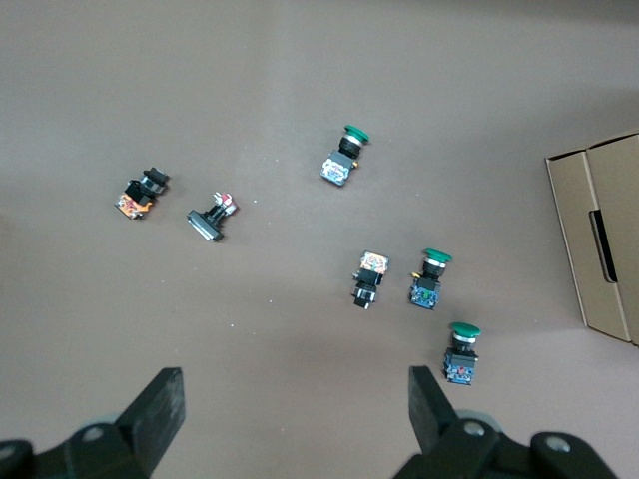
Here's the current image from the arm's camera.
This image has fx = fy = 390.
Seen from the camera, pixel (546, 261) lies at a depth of 53.3 cm.
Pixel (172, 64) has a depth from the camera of 55.7 cm.
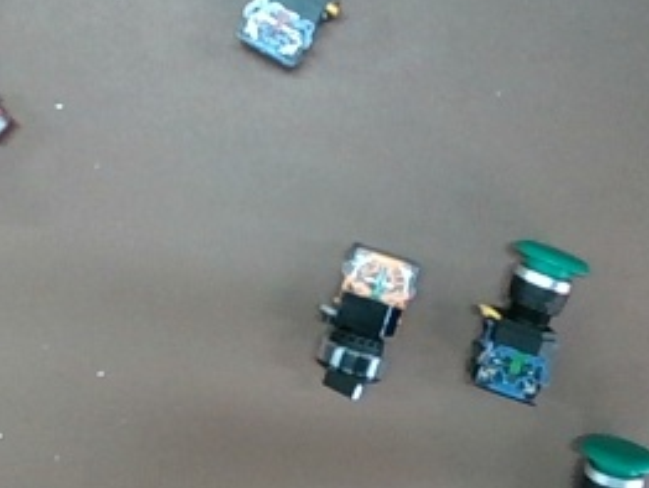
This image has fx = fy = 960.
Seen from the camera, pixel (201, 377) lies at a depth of 51.5 cm.
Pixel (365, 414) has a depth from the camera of 52.0 cm.
